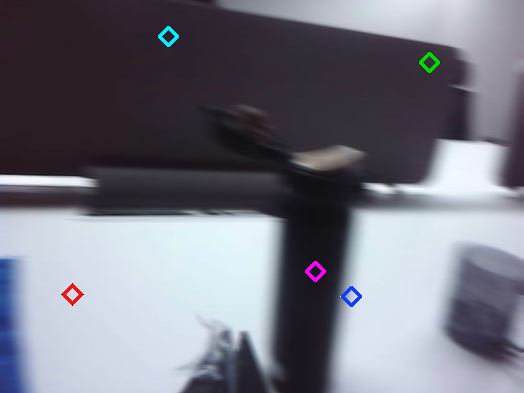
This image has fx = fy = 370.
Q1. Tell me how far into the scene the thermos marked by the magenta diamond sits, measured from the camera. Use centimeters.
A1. 29.6 centimetres.

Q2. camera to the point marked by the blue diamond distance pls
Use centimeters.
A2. 48.2 centimetres.

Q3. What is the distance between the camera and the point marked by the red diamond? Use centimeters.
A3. 42.0 centimetres.

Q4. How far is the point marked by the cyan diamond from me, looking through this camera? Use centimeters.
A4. 65.4 centimetres.

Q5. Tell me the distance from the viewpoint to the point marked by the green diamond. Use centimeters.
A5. 81.2 centimetres.

